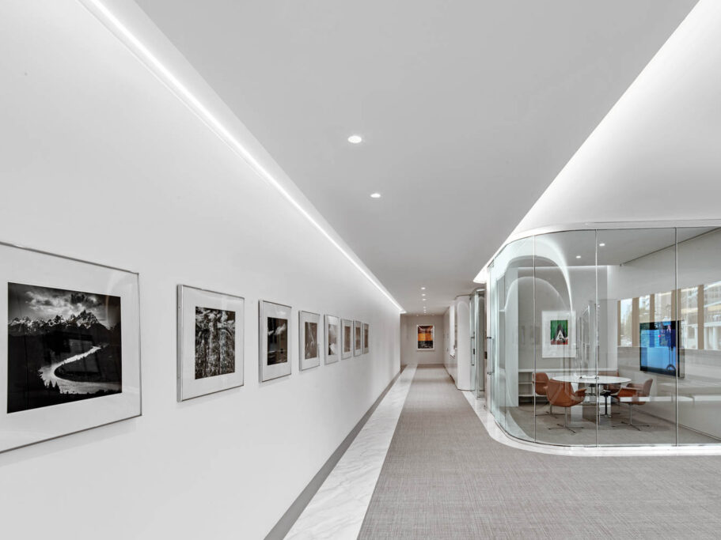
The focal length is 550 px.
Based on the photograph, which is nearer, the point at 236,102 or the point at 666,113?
the point at 236,102

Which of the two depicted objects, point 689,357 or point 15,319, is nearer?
point 15,319

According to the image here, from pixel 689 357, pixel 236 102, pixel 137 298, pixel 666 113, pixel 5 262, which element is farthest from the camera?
pixel 689 357

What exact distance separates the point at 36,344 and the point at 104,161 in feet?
2.62

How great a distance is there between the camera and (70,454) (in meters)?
1.85

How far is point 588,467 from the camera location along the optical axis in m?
6.77

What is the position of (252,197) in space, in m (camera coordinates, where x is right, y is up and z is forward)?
(-0.79, 0.53, 3.95)

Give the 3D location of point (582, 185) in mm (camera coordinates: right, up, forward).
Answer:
(2508, 960, 6238)

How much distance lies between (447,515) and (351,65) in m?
4.22

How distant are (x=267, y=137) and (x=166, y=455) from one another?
6.38ft

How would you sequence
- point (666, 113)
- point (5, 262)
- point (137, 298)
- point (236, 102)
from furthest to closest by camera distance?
point (666, 113) → point (236, 102) → point (137, 298) → point (5, 262)

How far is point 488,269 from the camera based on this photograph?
11.0m

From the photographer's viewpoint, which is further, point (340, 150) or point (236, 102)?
point (340, 150)

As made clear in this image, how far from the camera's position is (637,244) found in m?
8.03

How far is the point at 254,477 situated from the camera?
378 cm

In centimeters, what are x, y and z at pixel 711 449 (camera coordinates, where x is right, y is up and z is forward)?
(483, -248, 763)

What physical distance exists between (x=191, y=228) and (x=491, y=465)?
5.43 m

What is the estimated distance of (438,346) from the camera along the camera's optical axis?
30646 mm

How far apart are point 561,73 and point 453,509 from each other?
13.7 feet

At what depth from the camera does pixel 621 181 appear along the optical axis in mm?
5965

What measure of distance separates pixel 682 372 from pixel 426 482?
4.23m

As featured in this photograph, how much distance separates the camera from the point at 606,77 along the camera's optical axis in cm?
266

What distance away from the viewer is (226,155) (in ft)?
11.3
